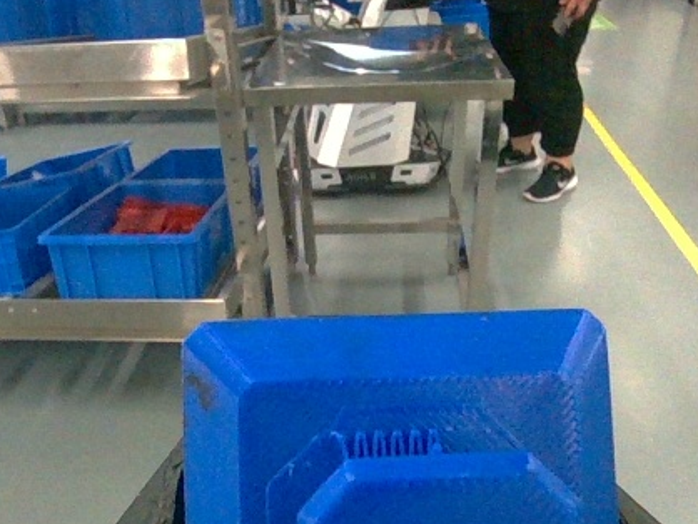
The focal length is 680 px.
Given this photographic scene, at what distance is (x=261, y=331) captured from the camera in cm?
7.3

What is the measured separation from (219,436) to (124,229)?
1806 millimetres

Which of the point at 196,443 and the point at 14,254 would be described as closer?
the point at 196,443

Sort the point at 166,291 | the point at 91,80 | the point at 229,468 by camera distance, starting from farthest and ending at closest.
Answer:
the point at 166,291, the point at 91,80, the point at 229,468

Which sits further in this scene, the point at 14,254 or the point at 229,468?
the point at 14,254

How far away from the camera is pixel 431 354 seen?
0.069 m

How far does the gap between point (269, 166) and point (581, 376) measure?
4.782 ft

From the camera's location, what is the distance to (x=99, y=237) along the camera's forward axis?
4.725 feet

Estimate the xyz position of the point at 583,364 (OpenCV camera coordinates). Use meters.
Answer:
(0.023, 0.010, 0.068)

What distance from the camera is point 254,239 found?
156.3 cm

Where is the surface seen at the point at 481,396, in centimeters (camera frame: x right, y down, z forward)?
(1.3, 1.3, 6.7)

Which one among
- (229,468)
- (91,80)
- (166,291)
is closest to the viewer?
(229,468)

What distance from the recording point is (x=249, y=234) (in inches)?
60.67

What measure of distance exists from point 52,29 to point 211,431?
1957mm

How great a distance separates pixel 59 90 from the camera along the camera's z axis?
125.0cm

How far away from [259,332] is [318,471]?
1.6 cm

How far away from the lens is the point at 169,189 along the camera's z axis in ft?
6.229

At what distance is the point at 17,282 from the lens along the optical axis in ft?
5.222

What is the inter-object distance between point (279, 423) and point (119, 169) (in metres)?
2.331

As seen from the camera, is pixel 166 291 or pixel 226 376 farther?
pixel 166 291

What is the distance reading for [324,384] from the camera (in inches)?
2.59

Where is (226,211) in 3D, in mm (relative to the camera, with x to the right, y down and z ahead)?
(-315, -130, 1716)
